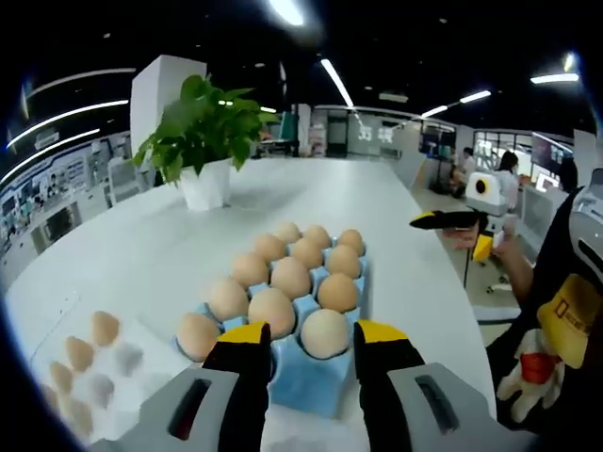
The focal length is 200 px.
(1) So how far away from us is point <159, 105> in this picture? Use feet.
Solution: 6.1
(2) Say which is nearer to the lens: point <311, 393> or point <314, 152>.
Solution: point <311, 393>
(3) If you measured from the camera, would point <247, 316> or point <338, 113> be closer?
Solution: point <247, 316>
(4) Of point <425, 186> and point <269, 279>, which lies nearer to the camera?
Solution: point <269, 279>
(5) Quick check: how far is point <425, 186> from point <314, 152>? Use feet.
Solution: 10.6
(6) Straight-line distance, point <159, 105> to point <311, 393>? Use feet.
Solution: 11.0
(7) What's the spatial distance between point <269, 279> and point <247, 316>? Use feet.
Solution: 0.2
